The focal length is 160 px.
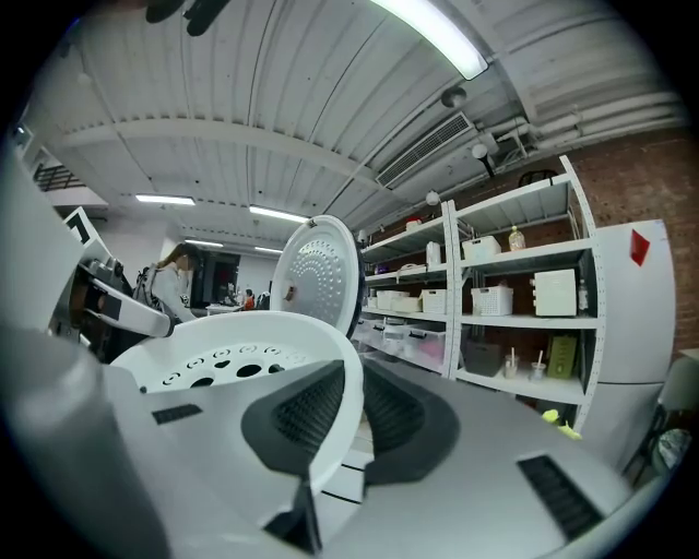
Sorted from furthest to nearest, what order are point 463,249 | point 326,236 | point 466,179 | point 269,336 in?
point 466,179, point 463,249, point 326,236, point 269,336

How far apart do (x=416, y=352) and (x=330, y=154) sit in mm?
2323

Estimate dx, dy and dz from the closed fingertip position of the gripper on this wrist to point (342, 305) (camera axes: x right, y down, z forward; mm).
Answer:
(-6, -22, 106)

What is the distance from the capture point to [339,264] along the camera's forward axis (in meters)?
0.233

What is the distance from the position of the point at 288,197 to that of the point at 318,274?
2.994m

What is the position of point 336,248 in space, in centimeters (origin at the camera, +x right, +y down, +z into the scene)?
(-2.3, -4.9, 24.3)

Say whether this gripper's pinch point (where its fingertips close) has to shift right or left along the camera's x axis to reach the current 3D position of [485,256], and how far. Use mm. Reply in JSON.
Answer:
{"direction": "right", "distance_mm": 939}

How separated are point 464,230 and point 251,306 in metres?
5.059

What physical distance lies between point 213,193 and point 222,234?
2267 mm

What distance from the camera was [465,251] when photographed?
3.578 feet

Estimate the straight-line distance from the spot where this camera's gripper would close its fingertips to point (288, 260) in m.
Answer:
0.296

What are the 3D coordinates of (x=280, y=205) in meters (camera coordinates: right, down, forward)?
(-1.408, -1.476, 2.908)

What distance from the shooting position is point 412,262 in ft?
7.416

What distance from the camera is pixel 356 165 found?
6.104 feet

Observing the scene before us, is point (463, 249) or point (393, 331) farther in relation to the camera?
point (393, 331)

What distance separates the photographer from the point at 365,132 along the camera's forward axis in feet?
4.607

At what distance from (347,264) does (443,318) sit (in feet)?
4.090

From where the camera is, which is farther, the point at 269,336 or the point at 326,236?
the point at 326,236

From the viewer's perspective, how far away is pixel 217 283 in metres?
4.726

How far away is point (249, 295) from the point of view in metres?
4.415

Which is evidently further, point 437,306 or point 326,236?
point 437,306

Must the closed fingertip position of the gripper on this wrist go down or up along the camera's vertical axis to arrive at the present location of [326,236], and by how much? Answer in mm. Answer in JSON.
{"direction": "up", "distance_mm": 129}

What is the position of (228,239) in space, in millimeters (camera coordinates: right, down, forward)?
(-3682, -1243, 4175)

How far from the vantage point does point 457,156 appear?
1.230 metres

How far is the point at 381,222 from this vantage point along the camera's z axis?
2.913 m

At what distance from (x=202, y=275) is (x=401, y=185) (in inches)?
249.53

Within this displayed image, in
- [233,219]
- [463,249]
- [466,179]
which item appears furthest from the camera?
[233,219]
